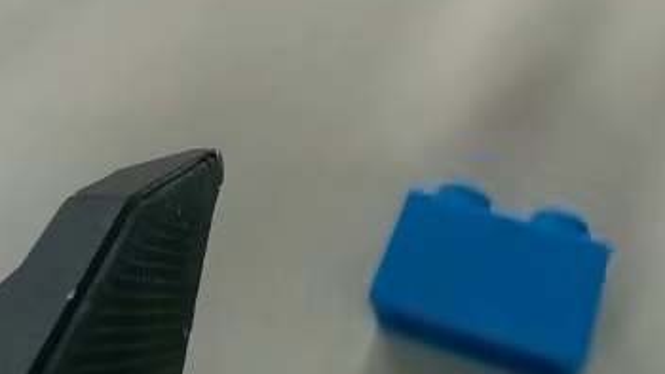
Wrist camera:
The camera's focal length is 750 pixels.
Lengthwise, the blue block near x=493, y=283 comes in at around 33 millimeters.
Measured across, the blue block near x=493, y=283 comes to 22 millimeters.
